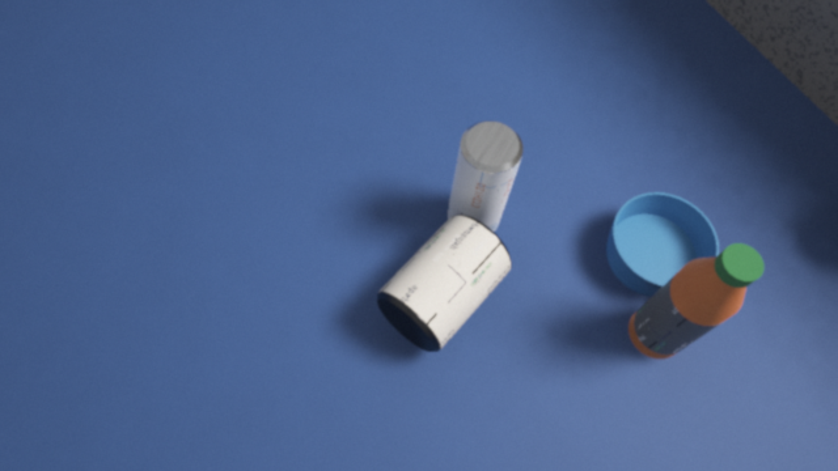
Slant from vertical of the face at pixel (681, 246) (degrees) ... 90 degrees
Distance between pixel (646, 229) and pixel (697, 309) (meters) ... 0.167 m
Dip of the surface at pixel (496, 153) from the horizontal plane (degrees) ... 0 degrees
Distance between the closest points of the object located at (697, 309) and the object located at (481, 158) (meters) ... 0.155 m
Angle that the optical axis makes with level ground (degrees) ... 63 degrees
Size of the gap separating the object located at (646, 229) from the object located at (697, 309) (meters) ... 0.004 m
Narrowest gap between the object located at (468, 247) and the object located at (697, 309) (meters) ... 0.124 m
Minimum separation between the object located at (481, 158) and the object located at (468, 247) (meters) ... 0.006 m
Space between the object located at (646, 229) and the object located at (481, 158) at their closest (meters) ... 0.106 m
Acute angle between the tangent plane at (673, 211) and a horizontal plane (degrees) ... 81 degrees
